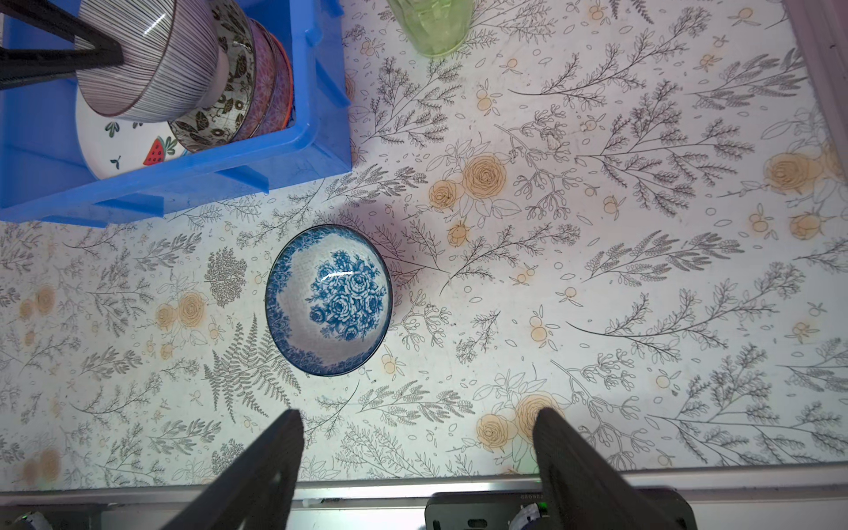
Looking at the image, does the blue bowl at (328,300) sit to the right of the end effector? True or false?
false
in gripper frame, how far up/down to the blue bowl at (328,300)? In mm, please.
Shift 80 mm down.
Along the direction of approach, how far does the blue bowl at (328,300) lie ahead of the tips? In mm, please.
Looks like 184 mm.
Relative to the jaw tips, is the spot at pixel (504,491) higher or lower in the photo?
The spot at pixel (504,491) is lower in the photo.
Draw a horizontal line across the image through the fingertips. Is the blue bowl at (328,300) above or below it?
The blue bowl at (328,300) appears above the fingertips in the image.
